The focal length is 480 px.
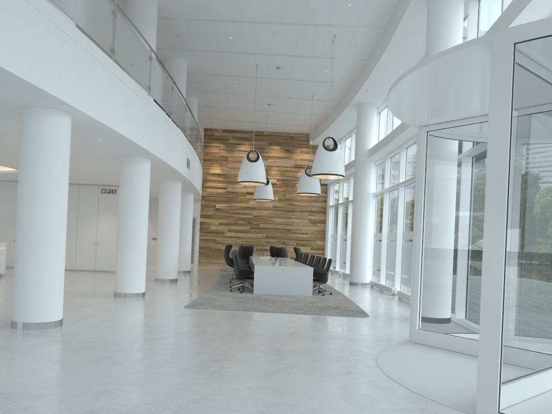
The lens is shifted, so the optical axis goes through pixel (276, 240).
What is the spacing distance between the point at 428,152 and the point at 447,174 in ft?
1.52

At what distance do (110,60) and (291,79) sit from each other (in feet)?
29.4

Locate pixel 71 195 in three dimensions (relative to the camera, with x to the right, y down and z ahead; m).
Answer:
(-7.25, -1.58, 16.95)

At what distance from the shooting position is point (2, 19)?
5078 millimetres

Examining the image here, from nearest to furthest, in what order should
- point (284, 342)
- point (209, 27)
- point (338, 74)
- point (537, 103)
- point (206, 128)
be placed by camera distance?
1. point (537, 103)
2. point (284, 342)
3. point (209, 27)
4. point (338, 74)
5. point (206, 128)

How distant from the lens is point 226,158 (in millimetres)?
23275

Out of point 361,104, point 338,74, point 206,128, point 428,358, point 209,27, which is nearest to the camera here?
point 428,358

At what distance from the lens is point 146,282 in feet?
46.1

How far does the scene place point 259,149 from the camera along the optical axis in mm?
23321

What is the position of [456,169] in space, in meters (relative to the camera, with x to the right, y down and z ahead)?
(2.46, -0.96, 6.49)

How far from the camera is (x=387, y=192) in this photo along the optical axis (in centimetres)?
1535

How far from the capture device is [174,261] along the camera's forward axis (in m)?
14.4

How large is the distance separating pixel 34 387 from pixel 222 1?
9.38 m

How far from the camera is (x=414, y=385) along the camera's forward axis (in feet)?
15.6

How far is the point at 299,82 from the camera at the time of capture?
52.4ft

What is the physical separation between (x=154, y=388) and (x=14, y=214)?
1515 cm

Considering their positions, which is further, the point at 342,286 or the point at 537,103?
the point at 342,286

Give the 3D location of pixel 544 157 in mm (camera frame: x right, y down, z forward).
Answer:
(2067, -638, 3677)

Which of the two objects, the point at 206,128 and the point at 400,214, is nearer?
the point at 400,214

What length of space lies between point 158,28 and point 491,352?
1155cm

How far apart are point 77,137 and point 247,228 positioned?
1484 cm

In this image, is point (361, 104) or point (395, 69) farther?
point (361, 104)

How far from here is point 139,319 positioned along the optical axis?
7766 mm
